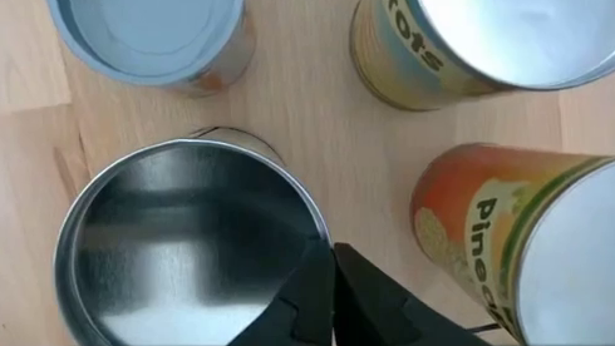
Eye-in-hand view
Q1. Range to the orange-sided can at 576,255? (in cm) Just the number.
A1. 11.2

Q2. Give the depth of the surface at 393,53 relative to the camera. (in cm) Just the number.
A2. 13.9

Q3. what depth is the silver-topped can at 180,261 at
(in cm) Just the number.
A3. 12.1

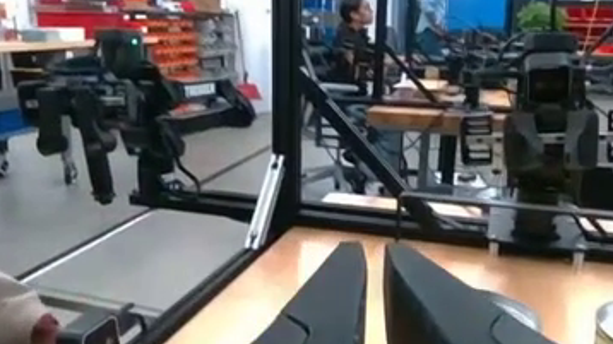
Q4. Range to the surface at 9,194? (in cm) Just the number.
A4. 365.3

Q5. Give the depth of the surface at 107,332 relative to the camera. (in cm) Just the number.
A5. 46.7

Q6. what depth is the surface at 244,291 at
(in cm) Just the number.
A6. 64.7

